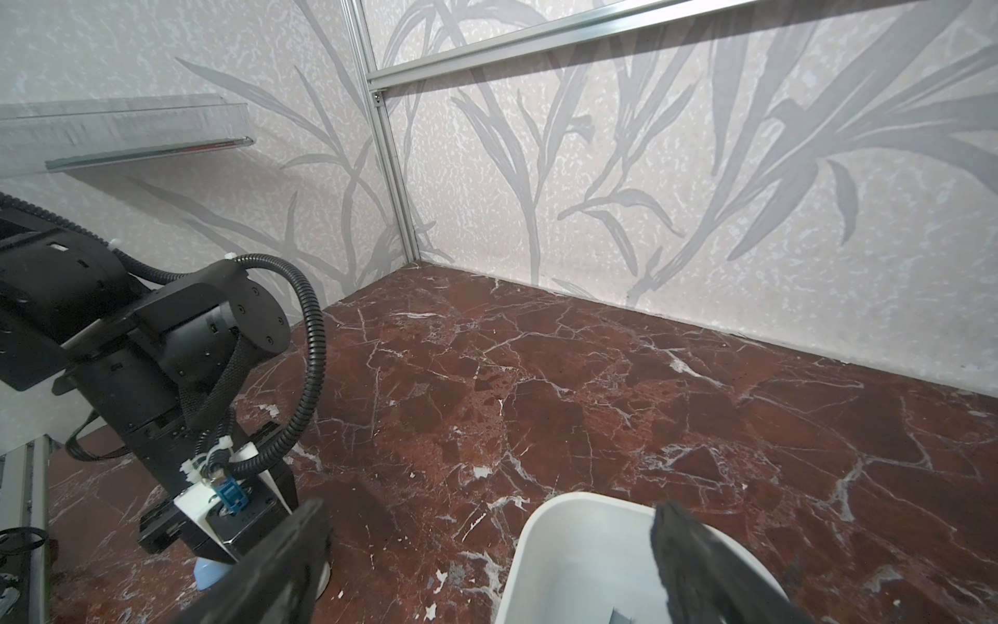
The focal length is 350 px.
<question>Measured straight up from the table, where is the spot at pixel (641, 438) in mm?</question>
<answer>Measured up from the table, the spot at pixel (641, 438) is at 0 mm.</answer>
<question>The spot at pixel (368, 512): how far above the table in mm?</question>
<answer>Measured up from the table, the spot at pixel (368, 512) is at 0 mm.</answer>
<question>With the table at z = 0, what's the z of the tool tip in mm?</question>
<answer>The tool tip's height over the table is 237 mm.</answer>
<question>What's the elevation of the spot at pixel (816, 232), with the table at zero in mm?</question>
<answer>Measured up from the table, the spot at pixel (816, 232) is at 133 mm.</answer>
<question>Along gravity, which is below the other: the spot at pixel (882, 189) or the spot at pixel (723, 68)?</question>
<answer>Of the spot at pixel (882, 189) and the spot at pixel (723, 68), the spot at pixel (882, 189) is lower.</answer>
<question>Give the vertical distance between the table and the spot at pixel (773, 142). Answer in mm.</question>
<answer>The spot at pixel (773, 142) is 232 mm above the table.</answer>
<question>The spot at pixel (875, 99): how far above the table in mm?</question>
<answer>The spot at pixel (875, 99) is 266 mm above the table.</answer>
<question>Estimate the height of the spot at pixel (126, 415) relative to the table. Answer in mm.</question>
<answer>Measured up from the table, the spot at pixel (126, 415) is at 190 mm.</answer>
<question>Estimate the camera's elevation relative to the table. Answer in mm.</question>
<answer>The camera is 327 mm above the table.</answer>
